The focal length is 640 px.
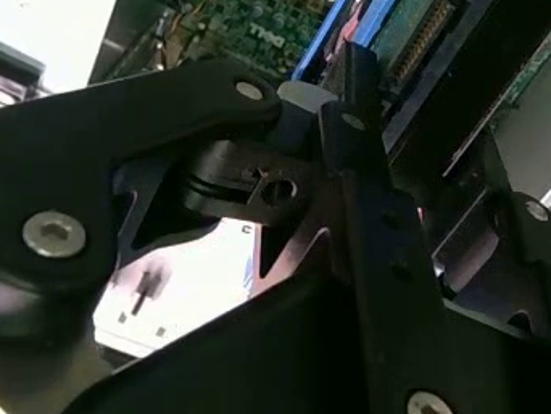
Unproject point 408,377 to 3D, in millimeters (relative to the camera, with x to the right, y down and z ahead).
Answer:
(14, 18, 68)

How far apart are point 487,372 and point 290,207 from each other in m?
0.046

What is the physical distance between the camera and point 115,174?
8.4 cm

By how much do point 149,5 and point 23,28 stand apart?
0.090 metres

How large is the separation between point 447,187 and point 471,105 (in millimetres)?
19

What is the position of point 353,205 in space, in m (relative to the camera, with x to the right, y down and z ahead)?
(0.011, 0.000, 0.090)

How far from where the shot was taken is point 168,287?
0.632 m

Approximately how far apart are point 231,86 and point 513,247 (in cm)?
5.6

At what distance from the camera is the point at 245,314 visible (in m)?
0.077

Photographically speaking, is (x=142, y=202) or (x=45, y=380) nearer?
(x=45, y=380)

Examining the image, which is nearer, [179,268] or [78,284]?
[78,284]

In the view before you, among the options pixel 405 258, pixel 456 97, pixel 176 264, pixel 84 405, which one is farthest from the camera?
pixel 176 264

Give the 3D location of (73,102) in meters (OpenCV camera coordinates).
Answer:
(-0.028, -0.015, 0.090)

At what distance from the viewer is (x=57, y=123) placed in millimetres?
86

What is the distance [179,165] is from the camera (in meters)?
0.104

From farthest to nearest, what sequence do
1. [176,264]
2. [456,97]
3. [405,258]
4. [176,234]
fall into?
[176,264] > [456,97] > [176,234] > [405,258]

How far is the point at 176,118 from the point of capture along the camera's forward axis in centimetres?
9.6

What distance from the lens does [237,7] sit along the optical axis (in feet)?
1.431

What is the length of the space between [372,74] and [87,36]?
0.708ft

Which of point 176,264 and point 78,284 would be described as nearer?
point 78,284

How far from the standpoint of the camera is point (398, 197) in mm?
96

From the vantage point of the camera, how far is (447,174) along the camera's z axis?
0.137 meters

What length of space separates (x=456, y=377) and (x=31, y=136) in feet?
0.192
